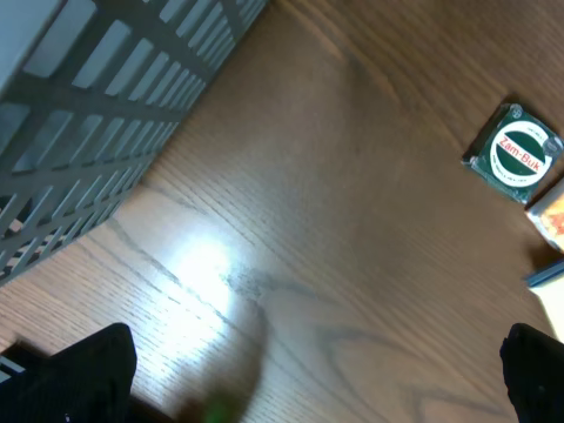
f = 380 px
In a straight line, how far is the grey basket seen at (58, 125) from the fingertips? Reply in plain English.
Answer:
Distance is 12.4 cm.
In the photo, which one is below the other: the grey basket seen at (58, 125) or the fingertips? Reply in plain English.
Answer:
In the photo, the fingertips are below the grey basket seen at (58, 125).
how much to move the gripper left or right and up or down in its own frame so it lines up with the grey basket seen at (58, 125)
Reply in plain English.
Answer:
It's 9.5 cm left and 4.0 cm up.
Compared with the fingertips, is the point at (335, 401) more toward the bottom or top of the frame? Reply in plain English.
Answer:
The point at (335, 401) is nearer the bottom of the frame than the fingertips.
